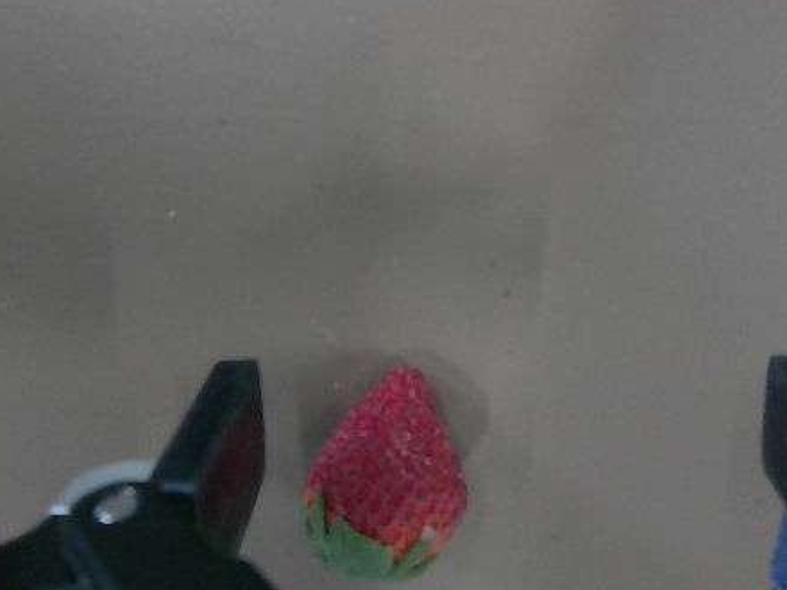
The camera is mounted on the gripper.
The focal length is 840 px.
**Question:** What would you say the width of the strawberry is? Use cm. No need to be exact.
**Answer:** I'd estimate 3 centimeters.

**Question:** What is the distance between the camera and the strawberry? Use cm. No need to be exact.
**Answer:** Estimated at 15 centimeters.

